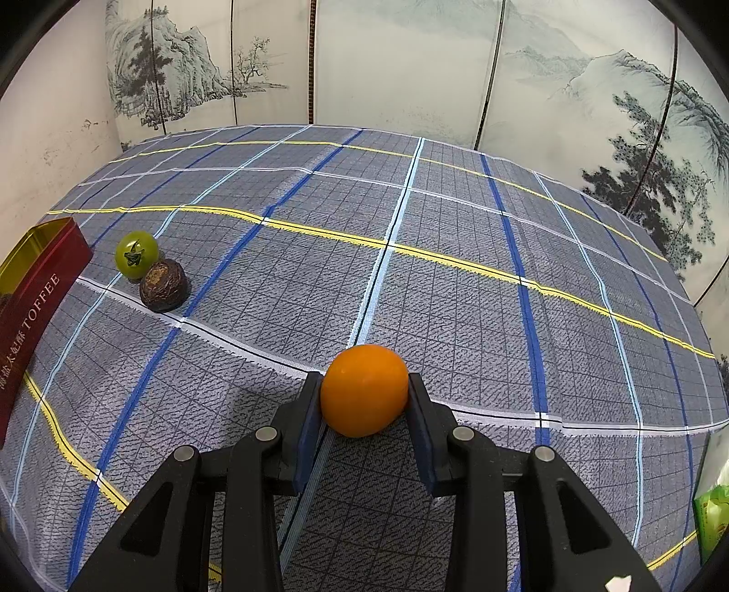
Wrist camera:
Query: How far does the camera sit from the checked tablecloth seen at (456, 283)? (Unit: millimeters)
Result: ~178 mm.
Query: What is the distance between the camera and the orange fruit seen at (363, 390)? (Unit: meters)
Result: ~0.098 m.
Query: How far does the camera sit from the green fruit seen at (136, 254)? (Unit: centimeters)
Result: ~14.6 cm.
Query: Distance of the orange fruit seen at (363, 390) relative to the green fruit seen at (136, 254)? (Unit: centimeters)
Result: ~17.9 cm.
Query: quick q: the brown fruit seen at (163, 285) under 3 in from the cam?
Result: Nope.
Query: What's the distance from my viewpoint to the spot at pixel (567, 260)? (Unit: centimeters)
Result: ~21.4 cm.
